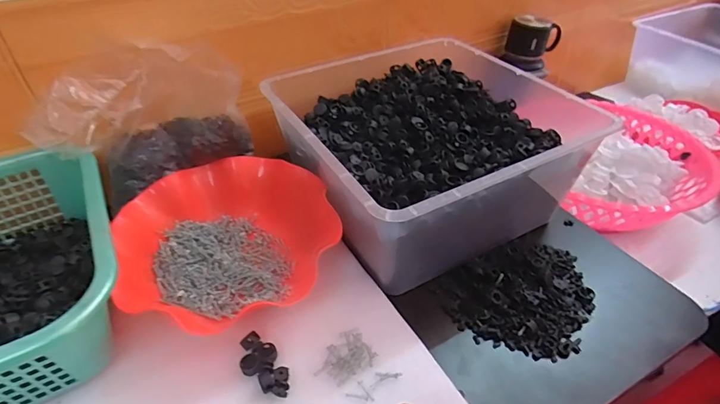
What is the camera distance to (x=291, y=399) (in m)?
0.36

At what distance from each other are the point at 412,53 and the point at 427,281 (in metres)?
0.33

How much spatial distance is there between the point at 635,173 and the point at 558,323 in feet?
1.08

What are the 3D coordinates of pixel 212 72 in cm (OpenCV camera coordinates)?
(-15.0, -13.2, 44.1)

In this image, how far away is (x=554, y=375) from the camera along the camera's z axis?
1.259 feet

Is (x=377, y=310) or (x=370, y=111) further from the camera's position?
(x=370, y=111)

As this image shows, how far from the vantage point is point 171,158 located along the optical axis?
496 millimetres

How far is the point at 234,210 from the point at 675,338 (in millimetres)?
478

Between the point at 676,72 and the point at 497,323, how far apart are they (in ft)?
2.80

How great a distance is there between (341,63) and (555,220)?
0.34m

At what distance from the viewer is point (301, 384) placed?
14.58 inches

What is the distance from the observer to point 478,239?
1.640 ft

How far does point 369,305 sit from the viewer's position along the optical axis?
16.85 inches

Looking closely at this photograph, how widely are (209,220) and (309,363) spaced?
22.4 cm

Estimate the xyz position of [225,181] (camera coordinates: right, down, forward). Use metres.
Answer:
(-0.160, -0.024, 0.516)

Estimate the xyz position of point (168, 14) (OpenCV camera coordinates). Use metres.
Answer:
(-0.215, -0.210, 0.485)

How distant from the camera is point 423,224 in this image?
15.10 inches

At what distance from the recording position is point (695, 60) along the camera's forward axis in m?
0.86

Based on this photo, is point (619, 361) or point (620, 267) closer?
point (619, 361)

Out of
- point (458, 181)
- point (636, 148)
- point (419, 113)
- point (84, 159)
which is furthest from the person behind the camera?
point (636, 148)

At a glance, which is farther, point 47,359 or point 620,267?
point 620,267

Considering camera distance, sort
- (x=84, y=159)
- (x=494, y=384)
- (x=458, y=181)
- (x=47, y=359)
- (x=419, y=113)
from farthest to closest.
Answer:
(x=419, y=113), (x=84, y=159), (x=458, y=181), (x=494, y=384), (x=47, y=359)

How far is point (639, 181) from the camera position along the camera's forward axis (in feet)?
2.06
